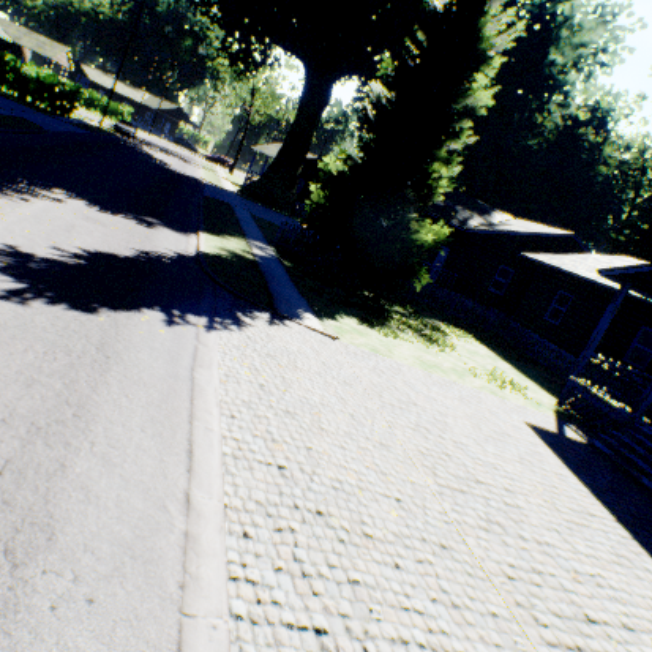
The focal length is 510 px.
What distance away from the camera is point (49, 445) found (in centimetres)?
480

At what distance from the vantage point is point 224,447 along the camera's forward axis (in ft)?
20.0

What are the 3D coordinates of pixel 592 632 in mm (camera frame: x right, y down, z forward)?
(2972, 3395, 6116)

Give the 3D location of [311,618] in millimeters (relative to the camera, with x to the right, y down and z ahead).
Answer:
(-128, 2373, 4371)

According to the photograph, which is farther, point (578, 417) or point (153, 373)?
point (578, 417)

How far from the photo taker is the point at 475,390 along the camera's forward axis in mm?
14246

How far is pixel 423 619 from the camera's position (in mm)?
4950

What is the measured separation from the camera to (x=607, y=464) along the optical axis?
42.7 ft

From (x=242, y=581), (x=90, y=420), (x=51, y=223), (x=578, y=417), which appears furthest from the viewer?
(x=578, y=417)

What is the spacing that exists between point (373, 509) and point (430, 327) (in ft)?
49.0

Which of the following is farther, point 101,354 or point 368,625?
point 101,354

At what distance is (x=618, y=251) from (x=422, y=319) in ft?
106

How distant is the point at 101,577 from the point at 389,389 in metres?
7.80

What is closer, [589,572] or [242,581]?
[242,581]

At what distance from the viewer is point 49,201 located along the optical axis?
43.4 feet

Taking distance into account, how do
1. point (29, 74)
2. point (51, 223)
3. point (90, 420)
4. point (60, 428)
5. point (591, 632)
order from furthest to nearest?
1. point (29, 74)
2. point (51, 223)
3. point (591, 632)
4. point (90, 420)
5. point (60, 428)

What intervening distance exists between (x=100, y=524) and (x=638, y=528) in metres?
9.66

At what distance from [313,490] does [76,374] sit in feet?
10.4

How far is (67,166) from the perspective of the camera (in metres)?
19.4

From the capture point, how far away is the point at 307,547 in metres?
5.13

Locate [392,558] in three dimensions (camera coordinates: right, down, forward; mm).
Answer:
(682, 2408, 5573)

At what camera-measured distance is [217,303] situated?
36.7 feet

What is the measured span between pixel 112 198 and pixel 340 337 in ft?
33.5
